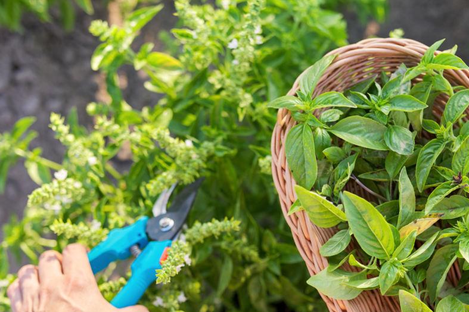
Estimate how far from the lens the pruning shears is. [cm] Leave out the unit.
43.8
